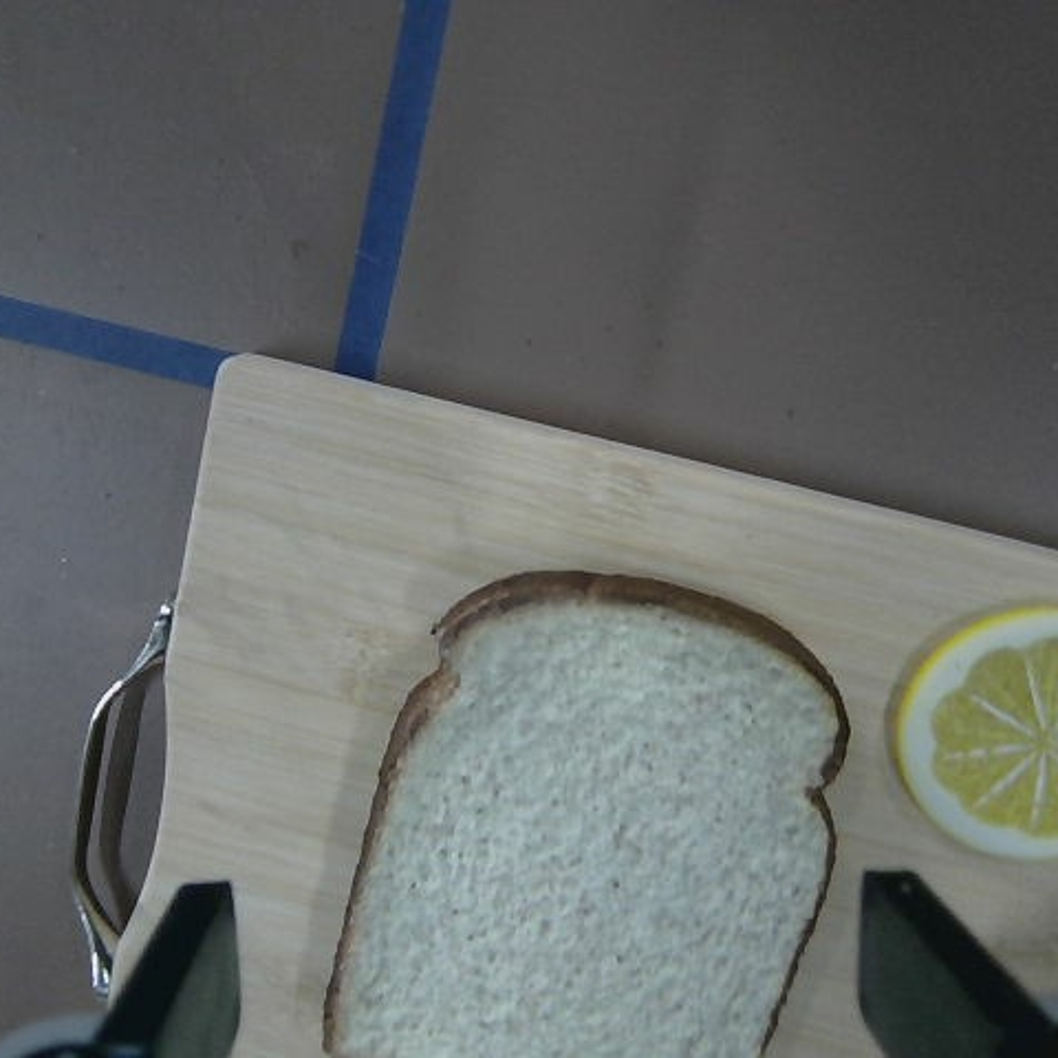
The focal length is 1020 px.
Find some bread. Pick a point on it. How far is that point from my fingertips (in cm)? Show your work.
Where the fingertips would meet: at (542, 905), depth ≈ 16.0 cm
Bread: at (596, 865), depth ≈ 23.2 cm
Ahead = object depth − fingertip depth = 23.2 − 16.0 = 7.2 cm
Right of the fingertips ≈ 1.7 cm
Down from the fingertips ≈ 1.8 cm
Total distance = √(ahead² + right² + down²) = √(7.2² + 1.7² + 1.8²) = 7.6 cm
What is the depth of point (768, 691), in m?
0.217
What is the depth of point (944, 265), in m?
0.220
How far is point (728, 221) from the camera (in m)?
0.223
